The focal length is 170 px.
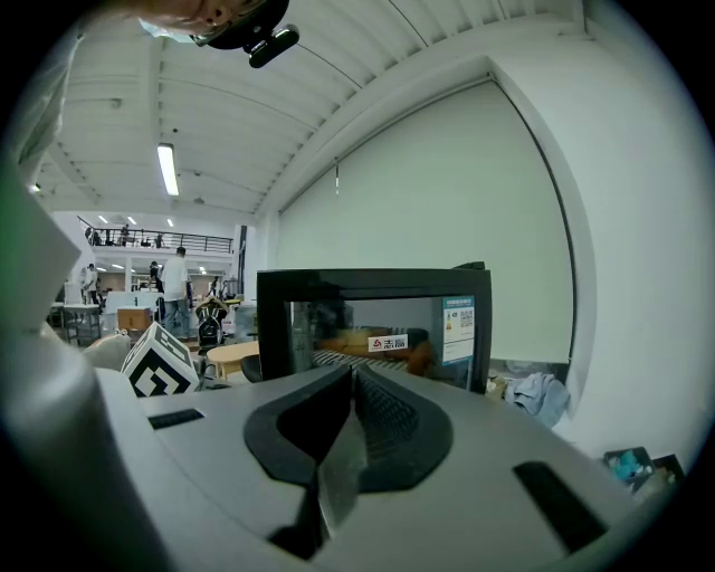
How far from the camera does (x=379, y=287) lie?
0.790 feet

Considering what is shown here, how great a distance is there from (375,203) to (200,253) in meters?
6.915

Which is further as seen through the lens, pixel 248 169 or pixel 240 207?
pixel 240 207

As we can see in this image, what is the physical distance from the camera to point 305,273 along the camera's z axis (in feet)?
0.725

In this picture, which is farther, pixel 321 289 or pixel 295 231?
pixel 295 231

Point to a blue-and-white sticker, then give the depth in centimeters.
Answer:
(456, 330), 25.8 centimeters

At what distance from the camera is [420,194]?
108.2cm

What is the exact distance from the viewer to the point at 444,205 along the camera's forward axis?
0.972m

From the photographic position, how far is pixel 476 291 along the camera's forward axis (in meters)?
0.263

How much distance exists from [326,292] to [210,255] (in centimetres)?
730.9

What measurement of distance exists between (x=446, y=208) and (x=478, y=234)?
268mm

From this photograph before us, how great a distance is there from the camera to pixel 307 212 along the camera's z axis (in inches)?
84.77

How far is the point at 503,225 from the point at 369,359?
3.392ft

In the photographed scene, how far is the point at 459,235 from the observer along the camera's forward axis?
919 millimetres

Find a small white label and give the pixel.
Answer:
(389, 344)

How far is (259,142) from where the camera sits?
1.586 metres

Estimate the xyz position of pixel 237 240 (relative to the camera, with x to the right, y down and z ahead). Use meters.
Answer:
(-4.219, -1.512, 5.157)

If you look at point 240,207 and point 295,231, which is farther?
point 240,207

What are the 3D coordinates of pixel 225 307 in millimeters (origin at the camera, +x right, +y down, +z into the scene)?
(-1972, 364, 2145)
